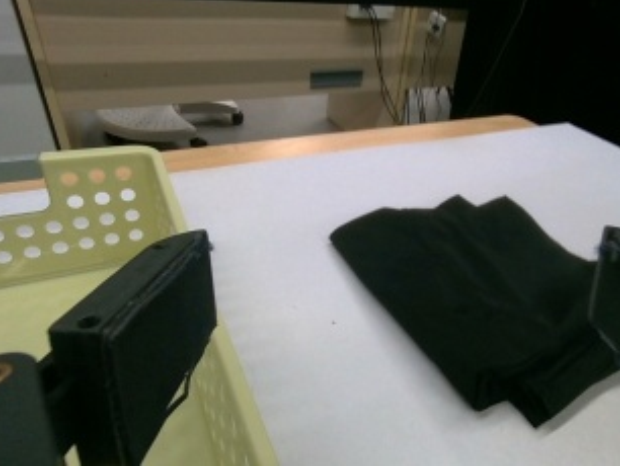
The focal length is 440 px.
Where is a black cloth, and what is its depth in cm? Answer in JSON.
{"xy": [475, 280], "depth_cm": 31.2}
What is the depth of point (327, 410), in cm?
23.3
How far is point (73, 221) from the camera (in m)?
0.28
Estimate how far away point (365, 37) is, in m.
1.55
